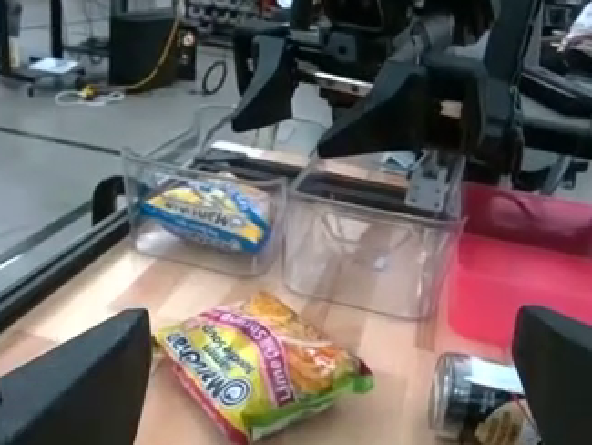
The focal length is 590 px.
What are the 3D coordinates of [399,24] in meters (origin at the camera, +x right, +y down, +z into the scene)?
(0.068, -0.131, 0.393)

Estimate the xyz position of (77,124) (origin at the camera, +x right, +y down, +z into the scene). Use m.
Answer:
(-1.403, -0.624, 3.742)

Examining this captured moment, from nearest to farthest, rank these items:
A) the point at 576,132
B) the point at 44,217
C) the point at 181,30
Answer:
the point at 576,132
the point at 44,217
the point at 181,30

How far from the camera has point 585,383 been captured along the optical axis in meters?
0.086

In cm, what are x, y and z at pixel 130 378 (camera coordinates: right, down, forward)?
(-2.7, 2.5, 9.5)

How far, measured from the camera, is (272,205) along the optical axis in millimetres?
575

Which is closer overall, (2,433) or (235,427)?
(2,433)

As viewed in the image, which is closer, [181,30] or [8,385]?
[8,385]

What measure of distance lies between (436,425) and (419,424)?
0.015 meters

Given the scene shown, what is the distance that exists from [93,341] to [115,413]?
0.011 m

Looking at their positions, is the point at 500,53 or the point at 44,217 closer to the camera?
the point at 500,53

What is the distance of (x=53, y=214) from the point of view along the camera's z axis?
2618 millimetres

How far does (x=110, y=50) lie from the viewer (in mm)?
4363

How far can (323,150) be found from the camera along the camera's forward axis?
343mm

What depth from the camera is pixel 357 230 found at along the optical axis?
0.525 metres

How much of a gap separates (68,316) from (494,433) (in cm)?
34.5

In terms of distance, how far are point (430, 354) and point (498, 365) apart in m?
0.101

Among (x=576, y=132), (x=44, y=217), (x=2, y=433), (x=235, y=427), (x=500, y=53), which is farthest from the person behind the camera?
(x=44, y=217)

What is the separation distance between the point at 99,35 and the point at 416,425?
5212mm

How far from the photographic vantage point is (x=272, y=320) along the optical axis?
17.53 inches

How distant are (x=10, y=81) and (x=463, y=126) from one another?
4.820 metres

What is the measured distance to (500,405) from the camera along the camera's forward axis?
0.385 m

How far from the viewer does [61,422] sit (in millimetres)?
72
